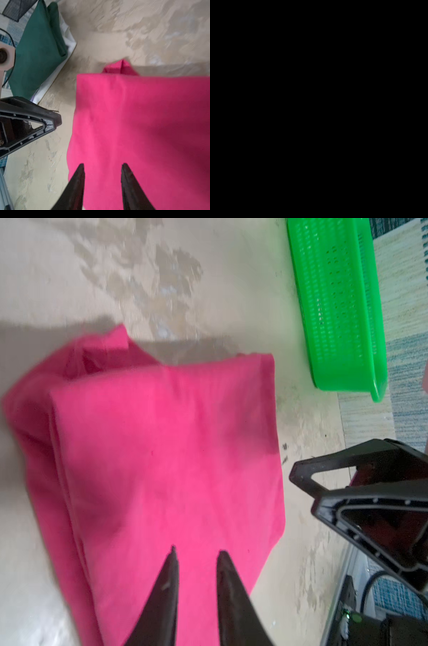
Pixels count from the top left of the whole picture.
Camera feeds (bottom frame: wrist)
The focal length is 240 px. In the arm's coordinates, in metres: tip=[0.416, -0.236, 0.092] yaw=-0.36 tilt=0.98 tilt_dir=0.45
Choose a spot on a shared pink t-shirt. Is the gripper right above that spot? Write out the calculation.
Shared pink t-shirt: at (165, 459)
Where the gripper would land: (131, 540)
Gap right in the image ≈ 0.019 m
Gap up in the image ≈ 0.040 m
Image right, in the arm's axes = (cos(yaw), sin(yaw)) = (cos(-0.36), sin(-0.36)) = (0.936, -0.352)
Image up, in the arm's axes = (-sin(yaw), cos(yaw)) = (0.352, 0.936)
Move = gap right * image right + gap up * image up = 0.019 * (0.936, -0.352) + 0.040 * (0.352, 0.936) = (0.032, 0.031) m
New position = tip + move = (0.416, -0.236) + (0.032, 0.031) = (0.448, -0.205) m
Distance to move = sqrt(0.032^2 + 0.031^2) = 0.045 m
Lined up (within 0.02 m)? 0.045 >= 0.02, so no
